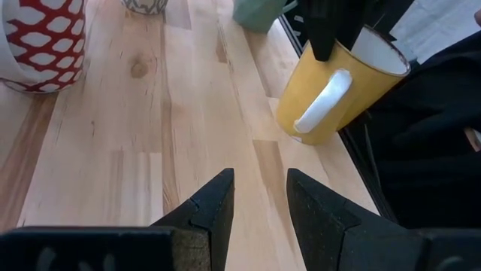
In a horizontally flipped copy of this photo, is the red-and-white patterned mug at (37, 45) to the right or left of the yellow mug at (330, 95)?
right
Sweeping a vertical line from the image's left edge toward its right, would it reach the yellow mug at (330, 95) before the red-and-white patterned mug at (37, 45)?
no
